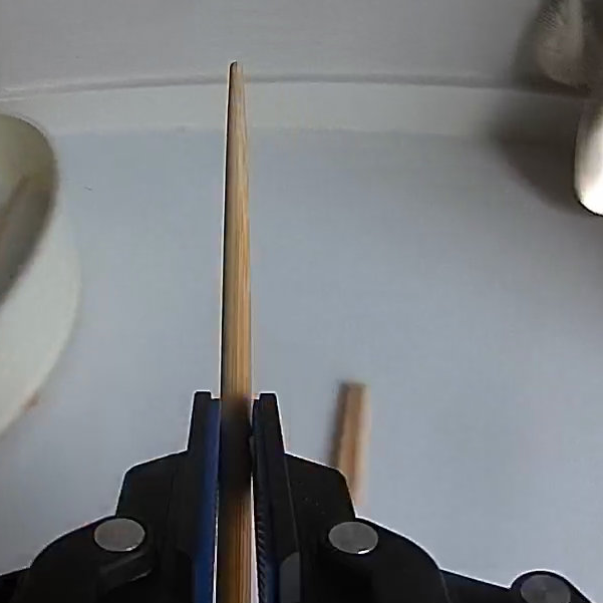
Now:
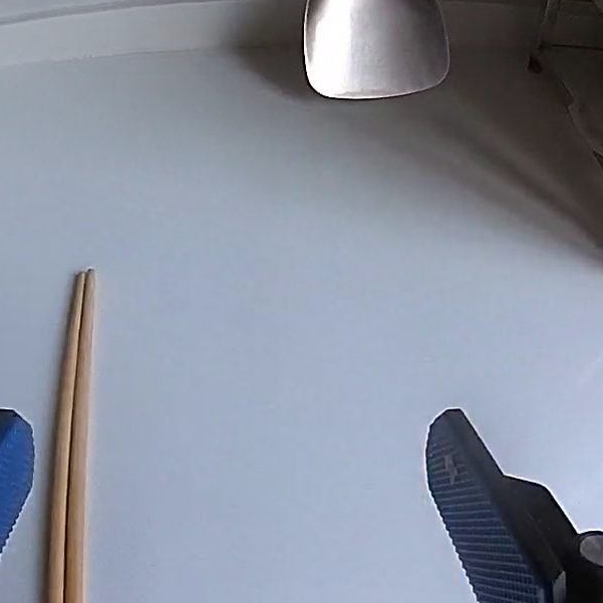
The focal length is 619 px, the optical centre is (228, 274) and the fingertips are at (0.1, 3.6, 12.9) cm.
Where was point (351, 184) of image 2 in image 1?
out of view
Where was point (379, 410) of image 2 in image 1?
out of view
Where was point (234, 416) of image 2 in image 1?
[490, 549]
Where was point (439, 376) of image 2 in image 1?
out of view
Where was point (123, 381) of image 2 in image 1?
[389, 507]
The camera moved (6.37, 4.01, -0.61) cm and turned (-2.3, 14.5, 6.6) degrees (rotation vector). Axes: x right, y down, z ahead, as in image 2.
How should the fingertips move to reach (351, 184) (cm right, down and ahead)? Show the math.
Same point in image 1: out of view, so can't triangulate
Depth by eye ≈ 34.2 cm
Right of the camera ≈ 6.9 cm
Down from the camera ≈ -5.1 cm
From the fingertips = (right, down, depth) - fingertips = (6.9, -5.1, 34.2) - (0.1, 3.6, 12.9) = (6.8, -8.7, 21.3) cm
Would the fingertips close on that exact spot? no
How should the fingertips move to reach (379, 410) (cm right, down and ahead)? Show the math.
Same point in image 1: out of view, so can't triangulate
Depth by eye ≈ 25.7 cm
Right of the camera ≈ 6.5 cm
Down from the camera ≈ 5.9 cm
From the fingertips = (right, down, depth) - fingertips = (6.5, 5.9, 25.7) - (0.1, 3.6, 12.9) = (6.4, 2.3, 12.8) cm
Would the fingertips close on that exact spot? no
